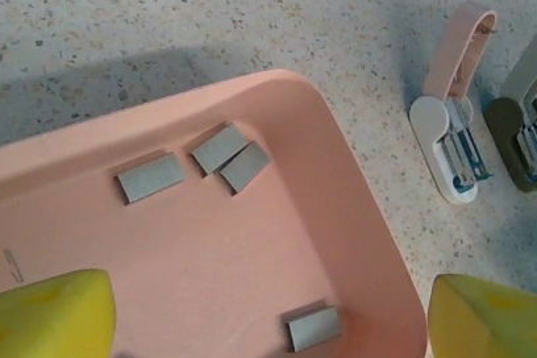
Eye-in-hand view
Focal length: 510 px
Input: Check whether the stapler @ (x=454, y=120) sits less than 10 cm away from the jaw tips. Reply YES or NO.
Output: NO
Input: Fingertips: closer than 20 cm to the tray @ (x=371, y=238)? Reply YES or NO.
Output: YES
